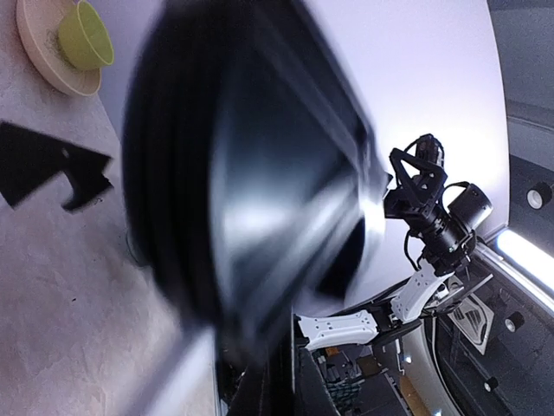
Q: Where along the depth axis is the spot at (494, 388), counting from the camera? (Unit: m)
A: Somewhere near 2.992 m.
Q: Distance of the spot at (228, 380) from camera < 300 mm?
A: No
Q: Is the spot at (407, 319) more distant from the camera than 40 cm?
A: Yes
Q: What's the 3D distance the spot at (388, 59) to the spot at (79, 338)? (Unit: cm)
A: approx 69.8 cm
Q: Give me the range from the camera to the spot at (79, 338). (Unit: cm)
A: It's roughly 20.1 cm from the lens.
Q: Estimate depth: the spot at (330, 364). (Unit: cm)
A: It's about 349.9 cm away.
